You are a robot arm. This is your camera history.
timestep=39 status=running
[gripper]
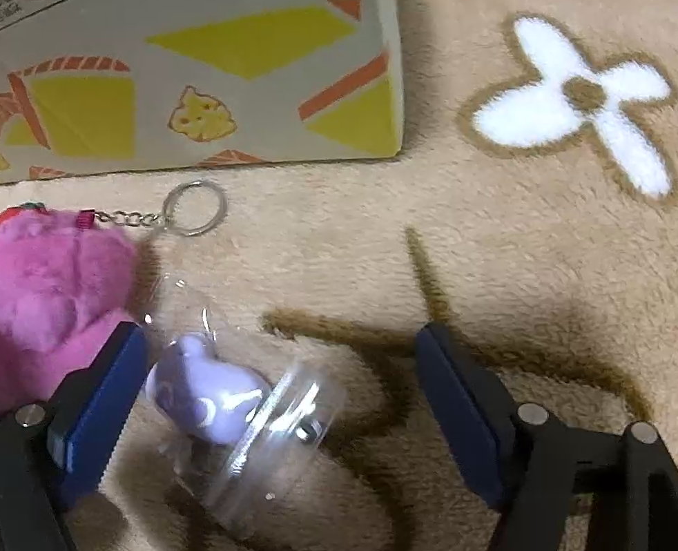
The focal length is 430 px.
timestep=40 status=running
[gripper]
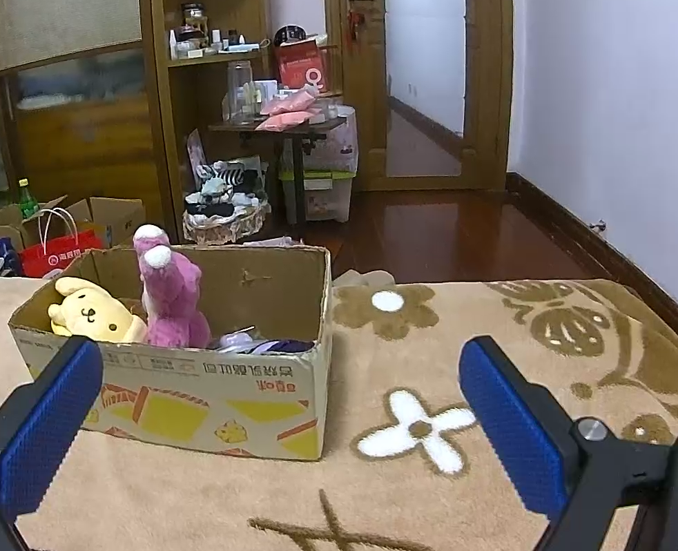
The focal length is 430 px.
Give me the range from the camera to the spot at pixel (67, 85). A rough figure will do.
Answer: around 120 cm
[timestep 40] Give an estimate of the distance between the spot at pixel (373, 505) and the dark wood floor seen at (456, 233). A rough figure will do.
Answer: around 155 cm
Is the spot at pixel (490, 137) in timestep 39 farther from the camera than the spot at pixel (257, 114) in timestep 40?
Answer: no
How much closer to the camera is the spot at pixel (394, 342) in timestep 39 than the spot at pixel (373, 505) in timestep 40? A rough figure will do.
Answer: 14 cm
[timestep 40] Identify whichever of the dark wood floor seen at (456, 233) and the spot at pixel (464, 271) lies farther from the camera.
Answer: the dark wood floor seen at (456, 233)
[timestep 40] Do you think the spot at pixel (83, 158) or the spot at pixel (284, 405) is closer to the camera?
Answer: the spot at pixel (284, 405)
